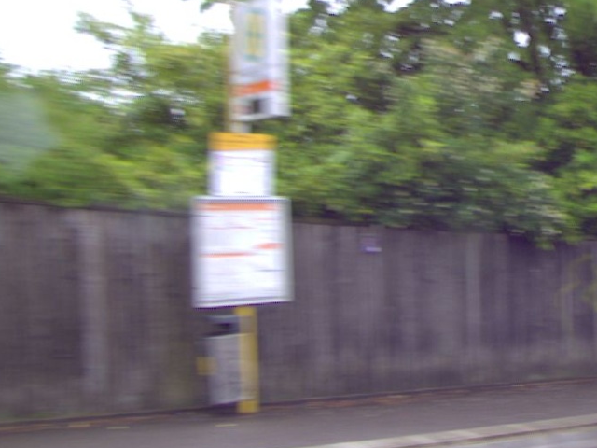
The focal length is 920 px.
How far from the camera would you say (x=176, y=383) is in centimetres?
828

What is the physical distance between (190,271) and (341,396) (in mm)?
2061

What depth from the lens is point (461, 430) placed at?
270 inches

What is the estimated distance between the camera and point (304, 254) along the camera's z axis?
8.83 metres

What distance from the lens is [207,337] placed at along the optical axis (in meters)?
7.77

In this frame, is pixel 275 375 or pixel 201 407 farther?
pixel 275 375

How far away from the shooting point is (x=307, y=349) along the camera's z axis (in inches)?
348

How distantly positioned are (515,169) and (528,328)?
5.82 feet

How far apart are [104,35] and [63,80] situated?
1.17m

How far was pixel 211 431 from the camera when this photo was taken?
25.4 feet

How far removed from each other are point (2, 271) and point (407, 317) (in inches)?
153

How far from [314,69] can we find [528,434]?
4.96m

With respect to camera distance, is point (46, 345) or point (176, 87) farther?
point (176, 87)

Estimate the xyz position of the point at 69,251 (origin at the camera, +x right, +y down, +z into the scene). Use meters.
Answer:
(-1.79, 0.22, 7.88)

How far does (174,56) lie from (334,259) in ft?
9.12

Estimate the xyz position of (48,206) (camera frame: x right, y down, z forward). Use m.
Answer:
(-1.91, -0.12, 7.78)

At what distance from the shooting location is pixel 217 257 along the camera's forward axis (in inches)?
314

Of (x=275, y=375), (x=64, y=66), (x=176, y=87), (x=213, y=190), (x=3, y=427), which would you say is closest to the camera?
(x=3, y=427)

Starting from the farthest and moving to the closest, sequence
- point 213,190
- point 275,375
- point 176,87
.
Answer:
point 176,87, point 275,375, point 213,190

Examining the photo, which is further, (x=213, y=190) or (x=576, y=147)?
(x=576, y=147)

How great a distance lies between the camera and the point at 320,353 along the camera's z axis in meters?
8.99

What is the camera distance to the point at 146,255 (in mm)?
8155

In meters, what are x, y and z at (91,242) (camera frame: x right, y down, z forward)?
(-1.63, 0.16, 7.95)
